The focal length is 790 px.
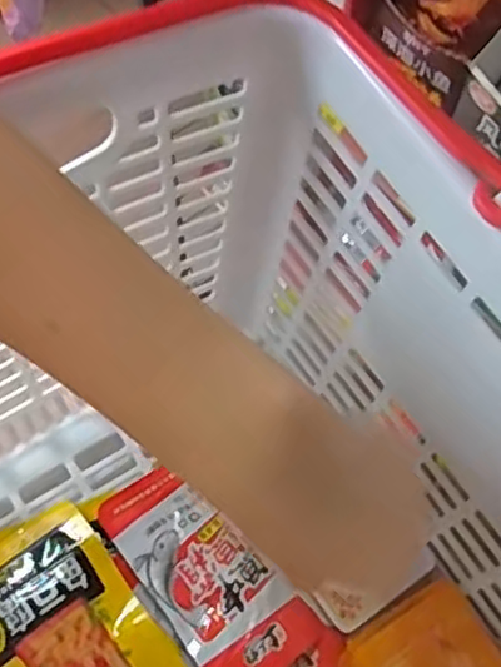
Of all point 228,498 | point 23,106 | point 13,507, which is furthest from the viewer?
point 13,507

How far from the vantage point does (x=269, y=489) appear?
0.831ft

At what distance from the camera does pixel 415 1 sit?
0.411m

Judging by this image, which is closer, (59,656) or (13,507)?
(59,656)

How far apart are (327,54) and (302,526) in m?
0.189

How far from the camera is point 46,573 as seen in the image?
41.5 cm

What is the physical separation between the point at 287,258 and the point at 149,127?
0.115 meters

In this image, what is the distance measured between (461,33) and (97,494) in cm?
31.5

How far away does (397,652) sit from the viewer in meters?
0.399

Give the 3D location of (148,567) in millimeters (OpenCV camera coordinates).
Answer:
(-55, 126, 425)

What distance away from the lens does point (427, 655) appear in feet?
1.311

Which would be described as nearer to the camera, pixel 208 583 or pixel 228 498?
pixel 228 498

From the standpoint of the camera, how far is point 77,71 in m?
0.303

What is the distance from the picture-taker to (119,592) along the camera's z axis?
417 mm

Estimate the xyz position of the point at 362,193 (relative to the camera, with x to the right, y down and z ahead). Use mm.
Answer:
(49, -62, 348)

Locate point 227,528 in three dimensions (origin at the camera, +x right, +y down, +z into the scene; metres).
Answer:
(-0.013, 0.110, 0.444)

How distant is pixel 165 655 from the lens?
407 millimetres

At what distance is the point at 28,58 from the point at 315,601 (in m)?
0.295

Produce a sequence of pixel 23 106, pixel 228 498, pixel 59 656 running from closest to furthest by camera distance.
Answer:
pixel 228 498
pixel 23 106
pixel 59 656

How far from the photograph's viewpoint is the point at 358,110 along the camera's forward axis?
0.331m

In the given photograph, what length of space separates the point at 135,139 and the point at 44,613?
0.241 meters

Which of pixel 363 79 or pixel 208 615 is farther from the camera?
pixel 208 615

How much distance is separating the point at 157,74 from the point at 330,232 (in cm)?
11.3
